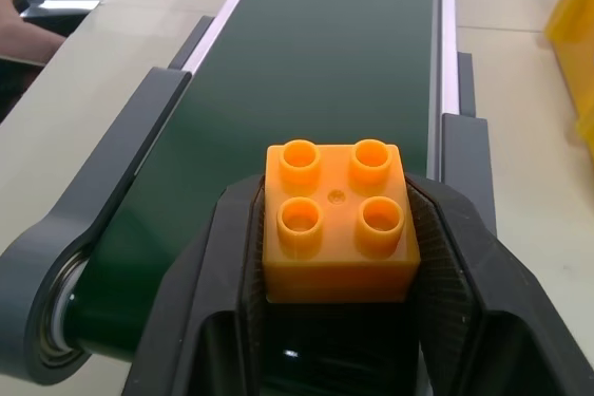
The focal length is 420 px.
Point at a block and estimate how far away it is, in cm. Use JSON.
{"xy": [339, 238], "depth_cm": 7.7}
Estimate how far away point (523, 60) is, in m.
0.27
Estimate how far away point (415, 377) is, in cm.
7.6
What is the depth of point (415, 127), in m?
0.13
